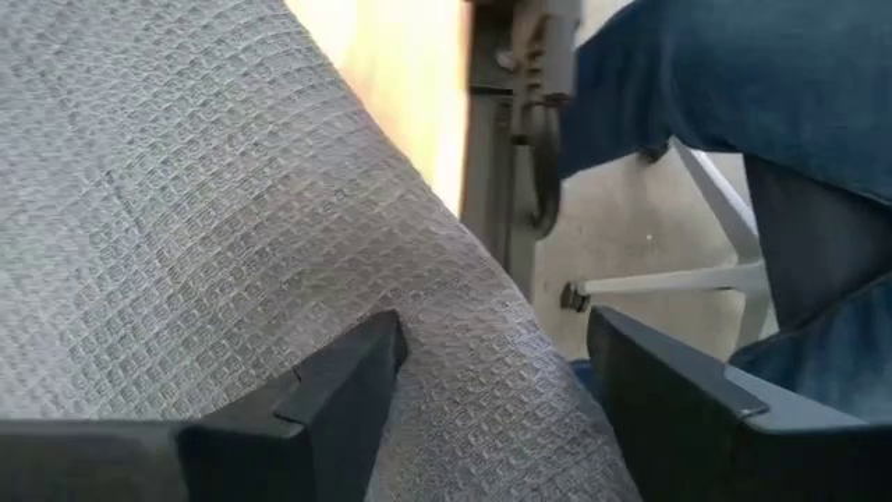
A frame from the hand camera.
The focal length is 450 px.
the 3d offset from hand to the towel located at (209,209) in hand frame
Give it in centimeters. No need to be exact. left: 6, then up: 3, then forward: 0
